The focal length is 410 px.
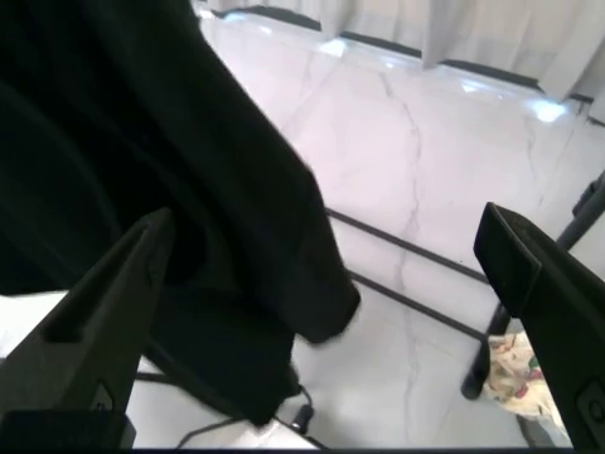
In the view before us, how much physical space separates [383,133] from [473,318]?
63.1 centimetres

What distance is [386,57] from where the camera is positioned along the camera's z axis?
1.477 m

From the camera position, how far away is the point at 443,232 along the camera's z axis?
1107 millimetres

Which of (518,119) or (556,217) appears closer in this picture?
(556,217)

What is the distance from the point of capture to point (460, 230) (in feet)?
3.622

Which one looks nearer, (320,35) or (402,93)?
(402,93)

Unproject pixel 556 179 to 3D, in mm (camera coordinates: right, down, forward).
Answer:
(707, -131, 1142)

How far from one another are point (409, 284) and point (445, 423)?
32.4cm

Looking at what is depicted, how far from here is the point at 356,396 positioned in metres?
0.925

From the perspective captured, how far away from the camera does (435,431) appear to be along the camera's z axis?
0.871m

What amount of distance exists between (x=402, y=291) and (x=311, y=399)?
342 millimetres

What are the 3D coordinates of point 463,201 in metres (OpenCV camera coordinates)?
(0.447, -0.072, 1.146)

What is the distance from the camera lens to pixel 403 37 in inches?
56.64

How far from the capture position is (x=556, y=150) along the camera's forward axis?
119.0 cm

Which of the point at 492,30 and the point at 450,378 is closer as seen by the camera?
the point at 450,378

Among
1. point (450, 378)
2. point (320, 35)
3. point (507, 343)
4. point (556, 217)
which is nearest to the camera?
point (507, 343)

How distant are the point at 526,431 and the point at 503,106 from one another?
942 mm

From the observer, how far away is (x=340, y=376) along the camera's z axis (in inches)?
37.44

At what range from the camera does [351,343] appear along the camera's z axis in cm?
98.4

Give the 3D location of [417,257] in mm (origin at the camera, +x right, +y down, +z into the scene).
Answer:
(302, 82, 1078)

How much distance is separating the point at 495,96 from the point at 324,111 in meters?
0.554

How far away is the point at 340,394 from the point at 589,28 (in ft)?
3.713

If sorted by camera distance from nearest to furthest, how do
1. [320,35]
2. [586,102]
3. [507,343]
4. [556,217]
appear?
[507,343] → [556,217] → [586,102] → [320,35]
